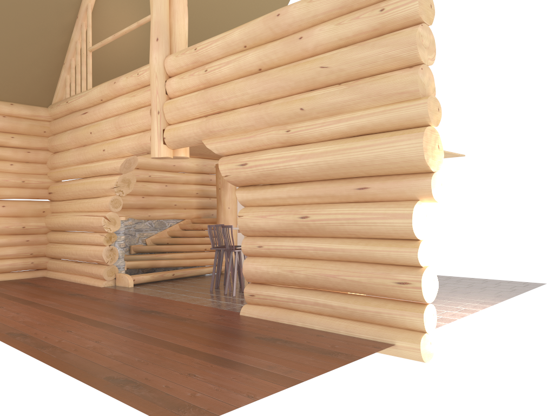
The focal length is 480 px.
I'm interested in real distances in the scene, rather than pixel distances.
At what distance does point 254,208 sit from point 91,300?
3.74 meters

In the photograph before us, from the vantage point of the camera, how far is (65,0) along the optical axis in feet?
36.7

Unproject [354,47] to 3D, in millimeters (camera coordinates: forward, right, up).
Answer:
(5984, 968, 2001)

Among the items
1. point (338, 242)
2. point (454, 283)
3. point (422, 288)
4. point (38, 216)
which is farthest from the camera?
point (38, 216)

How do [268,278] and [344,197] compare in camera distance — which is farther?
[268,278]

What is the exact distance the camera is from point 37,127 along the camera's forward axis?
1227cm

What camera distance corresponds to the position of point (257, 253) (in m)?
7.15

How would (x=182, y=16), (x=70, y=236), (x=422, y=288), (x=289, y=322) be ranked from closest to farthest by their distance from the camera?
(x=422, y=288), (x=289, y=322), (x=182, y=16), (x=70, y=236)

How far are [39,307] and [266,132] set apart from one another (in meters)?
4.82

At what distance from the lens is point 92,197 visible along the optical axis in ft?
36.6

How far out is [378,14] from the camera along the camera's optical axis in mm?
5779

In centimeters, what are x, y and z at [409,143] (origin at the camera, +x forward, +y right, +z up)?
(537, 148, 72)

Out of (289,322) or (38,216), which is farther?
(38,216)

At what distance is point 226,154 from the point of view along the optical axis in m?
7.77

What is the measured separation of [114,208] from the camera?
10.5 meters

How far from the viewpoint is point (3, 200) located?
11904 millimetres

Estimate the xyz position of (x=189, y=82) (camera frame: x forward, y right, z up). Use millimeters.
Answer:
(8383, -1527, 2188)

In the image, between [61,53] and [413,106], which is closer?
[413,106]

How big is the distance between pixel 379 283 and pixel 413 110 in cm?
203

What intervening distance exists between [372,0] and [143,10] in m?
8.34

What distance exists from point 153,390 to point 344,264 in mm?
2902

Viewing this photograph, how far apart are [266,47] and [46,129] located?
7.92m

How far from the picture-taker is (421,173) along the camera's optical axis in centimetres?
552
